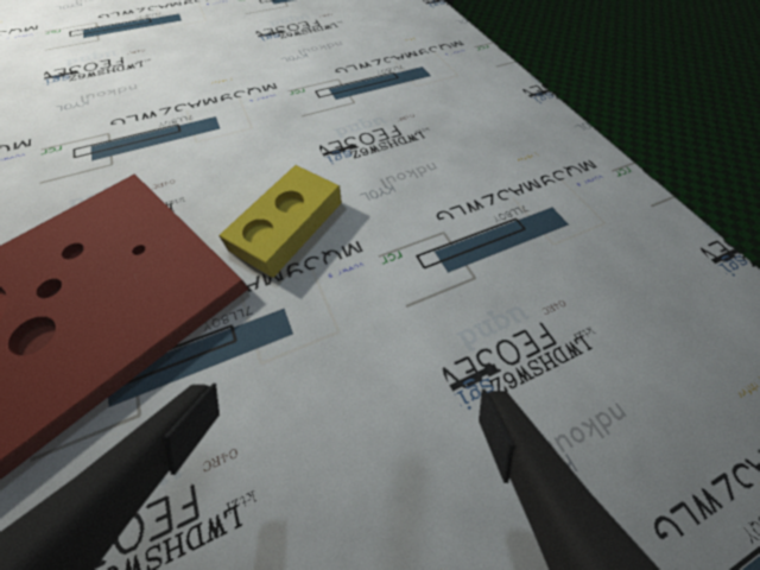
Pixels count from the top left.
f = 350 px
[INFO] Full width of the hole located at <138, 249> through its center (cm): 0.7
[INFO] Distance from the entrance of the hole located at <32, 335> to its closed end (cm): 0.6
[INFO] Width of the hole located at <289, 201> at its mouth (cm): 1.7
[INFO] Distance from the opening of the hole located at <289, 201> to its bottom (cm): 0.6
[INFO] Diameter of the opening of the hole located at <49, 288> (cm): 1.2
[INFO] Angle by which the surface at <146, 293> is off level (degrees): 0
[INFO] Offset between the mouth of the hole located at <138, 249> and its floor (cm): 0.5
